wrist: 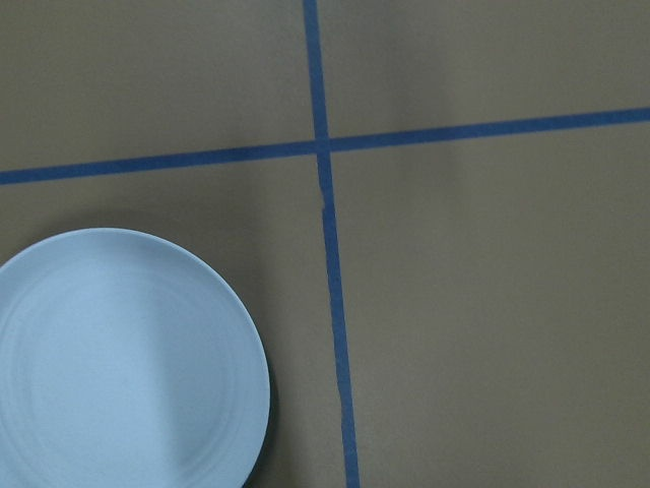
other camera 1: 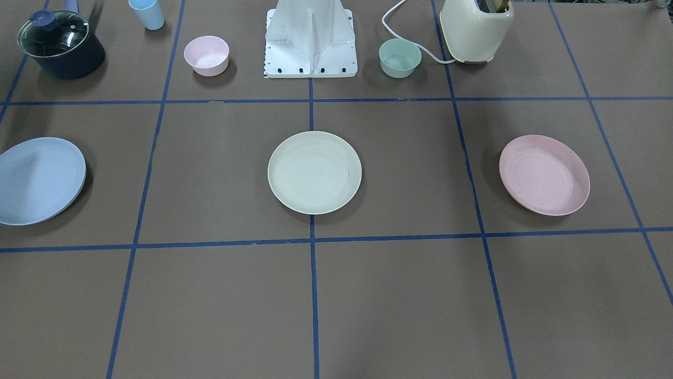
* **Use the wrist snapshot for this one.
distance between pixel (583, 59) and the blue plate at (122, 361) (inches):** 16
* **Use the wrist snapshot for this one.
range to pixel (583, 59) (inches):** 14
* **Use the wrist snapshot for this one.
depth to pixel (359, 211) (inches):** 14
